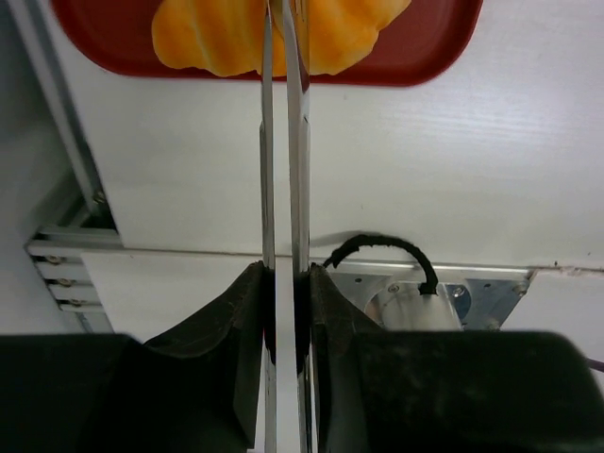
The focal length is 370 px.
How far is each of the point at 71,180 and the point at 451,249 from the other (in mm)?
349

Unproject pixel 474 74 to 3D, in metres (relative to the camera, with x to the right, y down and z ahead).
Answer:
(0.103, -0.093, 0.224)

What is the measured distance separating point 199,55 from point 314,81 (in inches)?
2.83

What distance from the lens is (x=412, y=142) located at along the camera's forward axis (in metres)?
0.253

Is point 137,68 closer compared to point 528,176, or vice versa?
point 137,68

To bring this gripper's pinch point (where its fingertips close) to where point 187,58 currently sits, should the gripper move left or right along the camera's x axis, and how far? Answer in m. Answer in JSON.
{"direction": "left", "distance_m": 0.052}

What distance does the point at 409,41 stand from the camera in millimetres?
209

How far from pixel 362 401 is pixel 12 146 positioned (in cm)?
35.5

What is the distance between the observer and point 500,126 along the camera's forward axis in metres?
0.246

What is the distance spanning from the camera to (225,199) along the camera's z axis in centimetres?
28.4

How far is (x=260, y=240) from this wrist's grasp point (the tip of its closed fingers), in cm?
16.6

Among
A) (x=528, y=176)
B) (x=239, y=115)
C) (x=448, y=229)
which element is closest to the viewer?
(x=239, y=115)

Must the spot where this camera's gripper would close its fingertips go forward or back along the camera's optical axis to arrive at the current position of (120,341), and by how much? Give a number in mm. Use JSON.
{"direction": "back", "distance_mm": 115}

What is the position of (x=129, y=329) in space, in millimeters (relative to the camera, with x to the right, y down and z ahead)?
(-182, 107, 380)

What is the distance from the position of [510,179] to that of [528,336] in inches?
10.88

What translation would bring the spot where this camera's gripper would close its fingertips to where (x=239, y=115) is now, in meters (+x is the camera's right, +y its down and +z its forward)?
(-0.036, -0.091, 0.090)

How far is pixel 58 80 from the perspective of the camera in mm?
268

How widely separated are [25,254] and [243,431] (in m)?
0.335

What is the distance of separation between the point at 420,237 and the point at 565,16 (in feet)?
0.566

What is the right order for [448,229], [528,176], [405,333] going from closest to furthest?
1. [405,333]
2. [528,176]
3. [448,229]

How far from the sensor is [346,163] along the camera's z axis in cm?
26.4

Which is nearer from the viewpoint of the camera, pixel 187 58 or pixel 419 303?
pixel 187 58

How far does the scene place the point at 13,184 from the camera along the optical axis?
0.294 meters

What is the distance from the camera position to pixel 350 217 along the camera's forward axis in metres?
0.297

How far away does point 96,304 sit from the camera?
1.196 feet

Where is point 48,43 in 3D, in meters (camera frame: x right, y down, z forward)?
(-0.177, -0.126, 0.252)

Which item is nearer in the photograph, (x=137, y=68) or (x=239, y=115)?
(x=137, y=68)
